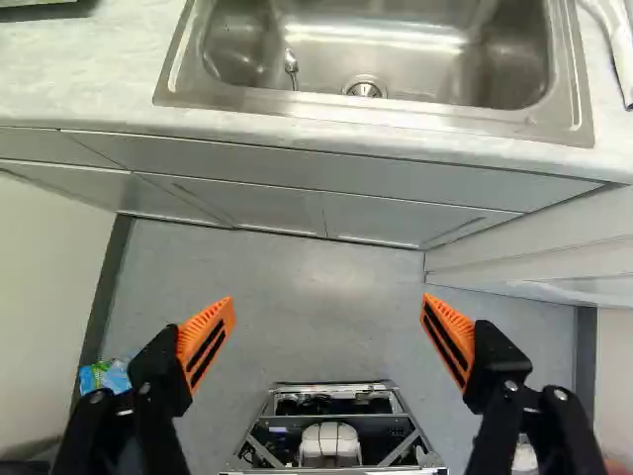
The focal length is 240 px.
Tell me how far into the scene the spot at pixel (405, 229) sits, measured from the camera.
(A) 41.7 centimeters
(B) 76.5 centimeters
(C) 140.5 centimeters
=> (B) 76.5 centimeters
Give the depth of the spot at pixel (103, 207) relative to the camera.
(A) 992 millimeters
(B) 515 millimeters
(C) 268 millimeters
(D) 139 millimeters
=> (A) 992 millimeters
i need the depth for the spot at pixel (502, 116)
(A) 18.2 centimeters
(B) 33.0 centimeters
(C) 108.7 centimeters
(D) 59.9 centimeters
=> (B) 33.0 centimeters
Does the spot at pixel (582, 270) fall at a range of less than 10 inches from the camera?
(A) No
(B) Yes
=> (A) No
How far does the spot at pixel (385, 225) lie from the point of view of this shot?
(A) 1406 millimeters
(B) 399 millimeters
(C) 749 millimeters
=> (C) 749 millimeters
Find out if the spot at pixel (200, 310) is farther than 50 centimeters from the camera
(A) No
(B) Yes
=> (B) Yes
